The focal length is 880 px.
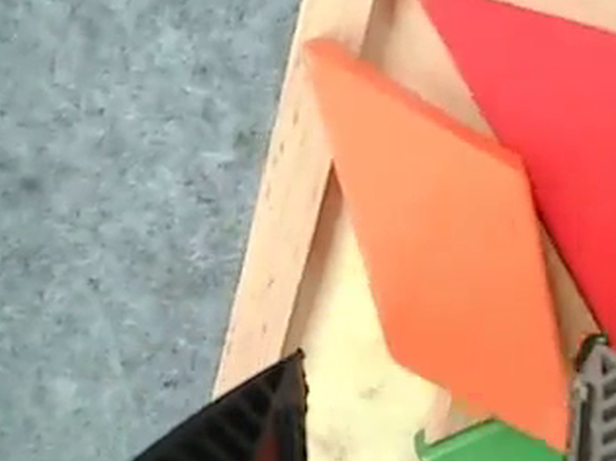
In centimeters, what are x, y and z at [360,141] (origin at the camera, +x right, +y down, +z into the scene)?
(0.7, -1.3, 12.4)

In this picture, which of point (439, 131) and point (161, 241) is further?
point (161, 241)

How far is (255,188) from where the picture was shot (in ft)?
0.470

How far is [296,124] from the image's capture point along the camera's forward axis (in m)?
0.128

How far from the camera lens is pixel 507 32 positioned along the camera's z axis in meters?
0.120

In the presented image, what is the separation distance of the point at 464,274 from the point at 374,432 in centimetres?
4.4

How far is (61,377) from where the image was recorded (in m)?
0.161

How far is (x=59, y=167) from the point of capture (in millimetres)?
145

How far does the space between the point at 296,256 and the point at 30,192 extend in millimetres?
46

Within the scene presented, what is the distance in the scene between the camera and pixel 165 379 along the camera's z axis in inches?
6.28

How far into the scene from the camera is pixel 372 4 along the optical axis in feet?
0.399

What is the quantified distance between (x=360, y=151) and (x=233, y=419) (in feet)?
0.134

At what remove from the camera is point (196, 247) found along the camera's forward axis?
149mm

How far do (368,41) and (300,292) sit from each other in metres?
0.041

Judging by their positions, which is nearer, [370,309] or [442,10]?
[442,10]

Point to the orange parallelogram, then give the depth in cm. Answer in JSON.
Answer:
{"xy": [446, 243], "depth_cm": 12.6}

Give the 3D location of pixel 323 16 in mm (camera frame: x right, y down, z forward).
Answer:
(2, -29, 122)
